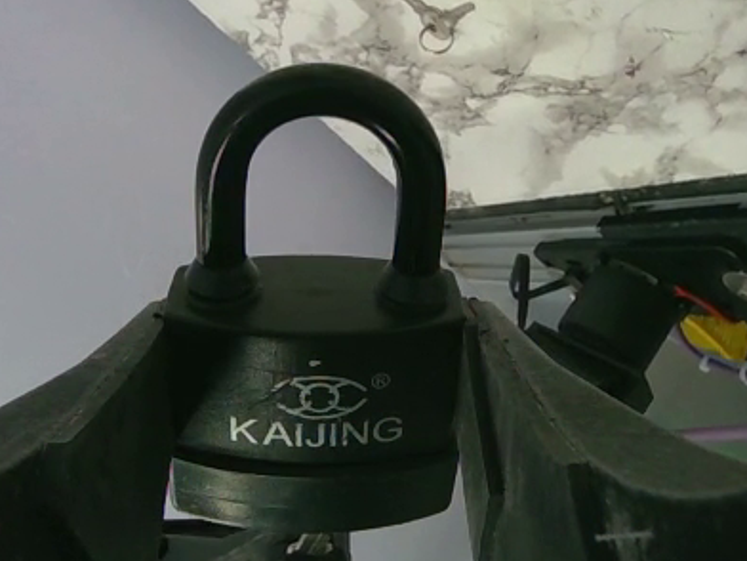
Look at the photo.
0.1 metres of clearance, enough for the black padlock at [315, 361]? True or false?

True

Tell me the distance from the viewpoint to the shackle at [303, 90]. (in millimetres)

115 millimetres from the camera.

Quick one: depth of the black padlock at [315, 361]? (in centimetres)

13 centimetres from the camera.

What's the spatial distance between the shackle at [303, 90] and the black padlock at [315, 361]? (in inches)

They're about 2 inches apart.

